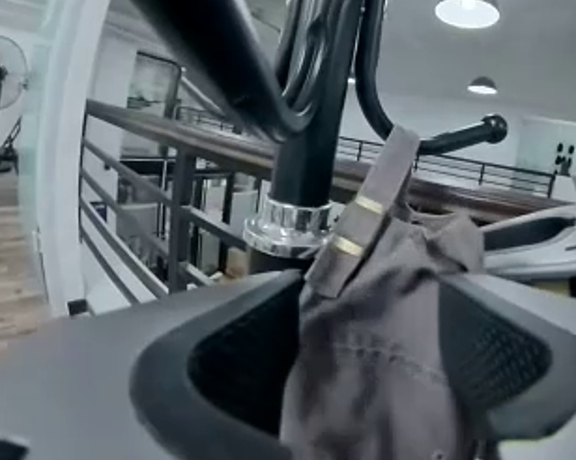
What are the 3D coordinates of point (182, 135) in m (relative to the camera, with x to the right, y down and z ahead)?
(-0.298, -0.241, 0.757)

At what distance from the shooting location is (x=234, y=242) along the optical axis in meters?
0.707

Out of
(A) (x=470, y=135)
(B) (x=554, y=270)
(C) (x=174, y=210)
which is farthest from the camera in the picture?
(C) (x=174, y=210)

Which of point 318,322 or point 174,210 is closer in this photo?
point 318,322

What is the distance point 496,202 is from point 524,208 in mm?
41

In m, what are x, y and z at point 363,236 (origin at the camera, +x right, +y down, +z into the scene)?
(0.034, 0.004, 0.129)

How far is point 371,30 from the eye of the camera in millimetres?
116

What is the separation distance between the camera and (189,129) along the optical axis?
29.18 inches

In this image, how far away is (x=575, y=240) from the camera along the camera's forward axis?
9.8 cm

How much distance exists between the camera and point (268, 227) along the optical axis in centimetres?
14.3

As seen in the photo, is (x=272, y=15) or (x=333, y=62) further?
(x=272, y=15)

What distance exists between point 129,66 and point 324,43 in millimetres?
4831

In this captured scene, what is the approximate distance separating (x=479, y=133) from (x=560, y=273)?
4.11 inches

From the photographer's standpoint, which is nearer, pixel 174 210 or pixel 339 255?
pixel 339 255

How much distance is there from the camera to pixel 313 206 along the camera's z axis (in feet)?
0.466

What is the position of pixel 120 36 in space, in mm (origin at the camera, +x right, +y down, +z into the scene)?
(-2584, -2481, 3331)

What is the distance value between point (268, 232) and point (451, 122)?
218.41 inches

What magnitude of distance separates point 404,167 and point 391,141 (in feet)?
0.054

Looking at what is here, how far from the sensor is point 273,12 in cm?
355.8

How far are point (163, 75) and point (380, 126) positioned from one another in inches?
206.10

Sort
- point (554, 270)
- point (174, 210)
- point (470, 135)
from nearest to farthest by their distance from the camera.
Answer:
point (554, 270)
point (470, 135)
point (174, 210)

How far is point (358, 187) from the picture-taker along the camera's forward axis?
0.454 meters

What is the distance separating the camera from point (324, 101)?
0.401 ft
